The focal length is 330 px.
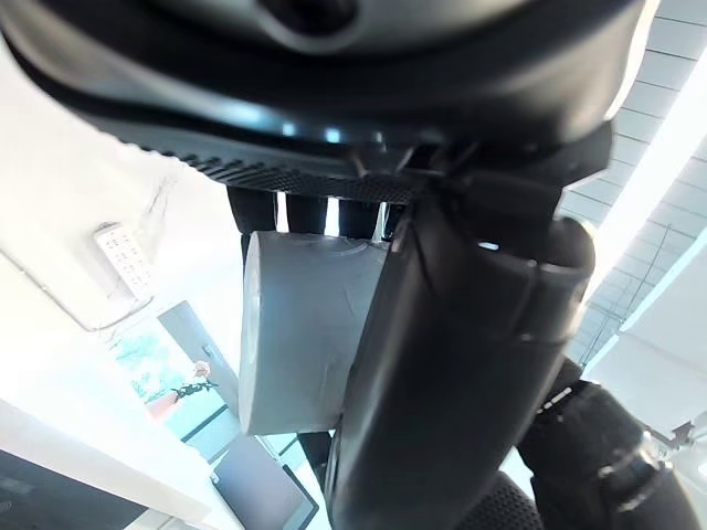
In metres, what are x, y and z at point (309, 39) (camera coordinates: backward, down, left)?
(-0.040, -0.028, 0.007)

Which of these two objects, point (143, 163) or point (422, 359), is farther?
point (143, 163)

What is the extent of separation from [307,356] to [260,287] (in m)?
0.022

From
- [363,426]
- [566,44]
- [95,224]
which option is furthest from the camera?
[95,224]

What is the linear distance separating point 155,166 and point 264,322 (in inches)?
32.64

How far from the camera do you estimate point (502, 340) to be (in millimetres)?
54

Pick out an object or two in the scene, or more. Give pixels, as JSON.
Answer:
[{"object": "cup", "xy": [297, 331]}]

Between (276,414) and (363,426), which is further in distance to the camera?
(276,414)

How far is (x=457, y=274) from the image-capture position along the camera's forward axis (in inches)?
2.00

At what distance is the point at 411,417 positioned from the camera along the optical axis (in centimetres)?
6.2

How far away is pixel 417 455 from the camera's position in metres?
0.065

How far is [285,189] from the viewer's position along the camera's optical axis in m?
0.093

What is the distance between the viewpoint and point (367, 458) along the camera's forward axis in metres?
0.068

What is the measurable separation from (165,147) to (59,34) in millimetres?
19

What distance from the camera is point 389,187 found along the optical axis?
0.077 m

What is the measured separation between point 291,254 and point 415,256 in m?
0.057

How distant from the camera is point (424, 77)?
43mm

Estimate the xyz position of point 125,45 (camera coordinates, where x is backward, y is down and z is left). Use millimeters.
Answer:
(-40, -28, 29)
